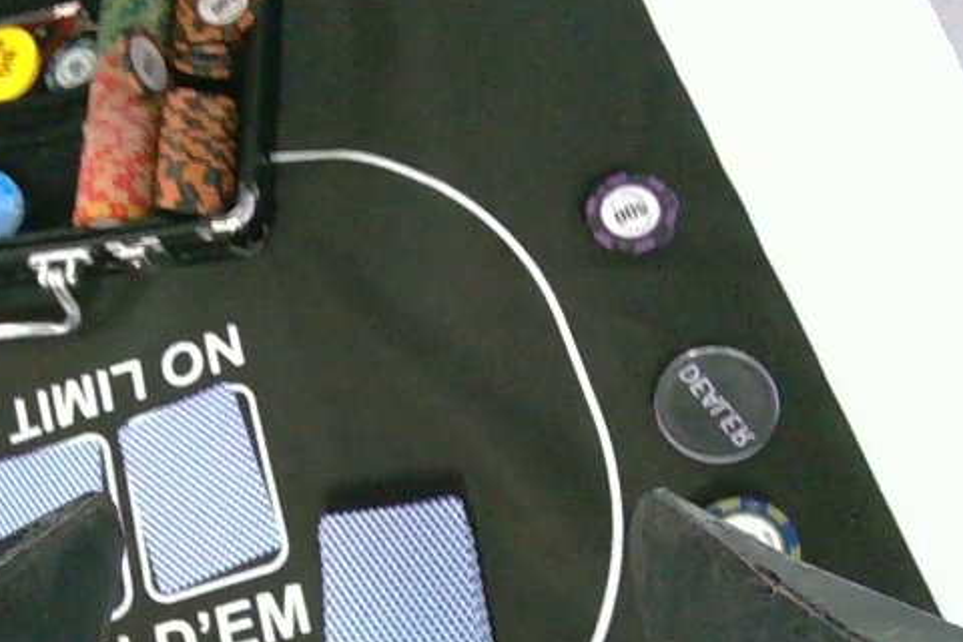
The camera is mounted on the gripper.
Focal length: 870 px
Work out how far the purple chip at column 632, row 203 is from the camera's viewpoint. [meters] 0.402 m
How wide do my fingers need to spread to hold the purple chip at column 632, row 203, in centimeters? 4.1 cm
